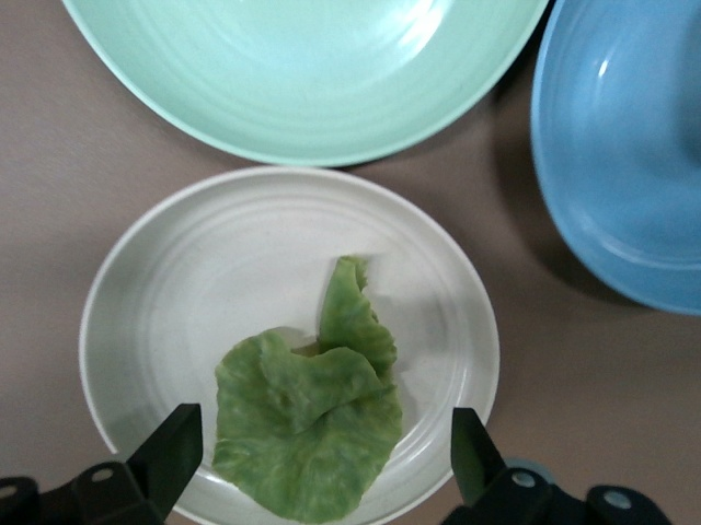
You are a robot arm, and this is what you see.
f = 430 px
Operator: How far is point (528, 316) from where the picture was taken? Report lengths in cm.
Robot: Around 22.5 cm.
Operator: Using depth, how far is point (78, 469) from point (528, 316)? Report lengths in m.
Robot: About 0.267 m apart.
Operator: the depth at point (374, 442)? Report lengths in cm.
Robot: Somewhere near 22.8 cm.
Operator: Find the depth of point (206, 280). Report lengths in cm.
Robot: That's 20.7 cm.
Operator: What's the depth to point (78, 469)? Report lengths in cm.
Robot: Around 24.1 cm.
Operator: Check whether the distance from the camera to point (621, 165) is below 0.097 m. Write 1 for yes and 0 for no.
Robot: 0
